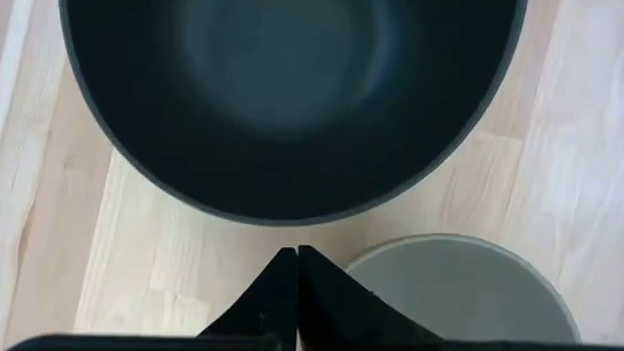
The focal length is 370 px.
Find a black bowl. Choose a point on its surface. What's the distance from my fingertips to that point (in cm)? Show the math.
Where the fingertips would meet: pixel (294, 265), depth ~ 11.0 cm
Black bowl: pixel (285, 98), depth ~ 21.3 cm
Ahead = object depth - fingertip depth = 21.3 - 11.0 = 10.3 cm
Right of the fingertips ~ 0.5 cm
Down from the fingertips ~ -7.7 cm
Distance = sqrt(ahead**2 + right**2 + down**2) = sqrt(10.3**2 + 0.5**2 + (-7.7)**2) = 12.9 cm
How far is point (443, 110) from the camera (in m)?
0.151
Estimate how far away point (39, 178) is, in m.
0.263
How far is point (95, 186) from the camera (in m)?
0.262
